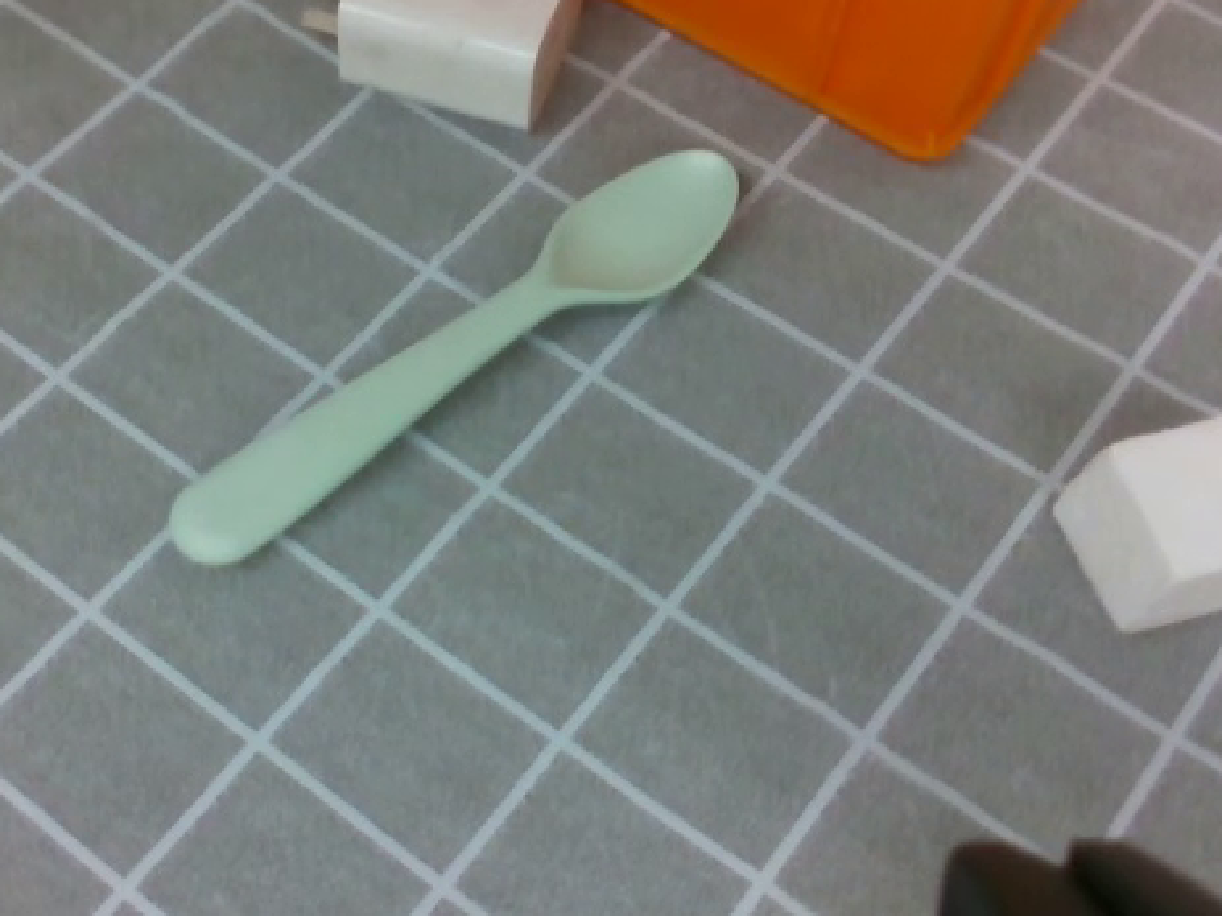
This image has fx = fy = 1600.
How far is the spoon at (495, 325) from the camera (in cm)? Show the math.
Physical size ≈ 16.3 cm
Endpoints: (173, 529), (736, 174)
Size in the image = √((736 − 173)² + (529 − 174)²) = 666 px
Depth = focal length × physical size / size in the image = 1600 × 16.3 / 666 = 39.2 cm
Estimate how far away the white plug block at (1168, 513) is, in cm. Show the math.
Physical size ≈ 3.9 cm
Endpoints: (1150, 436), (1193, 616)
Size in the image = √((1193 − 1150)² + (616 − 436)²) = 185 px
Depth = focal length × physical size / size in the image = 1600 × 3.9 / 185 = 33.7 cm
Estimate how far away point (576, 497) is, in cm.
36.4
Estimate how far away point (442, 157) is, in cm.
41.3
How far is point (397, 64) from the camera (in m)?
0.411
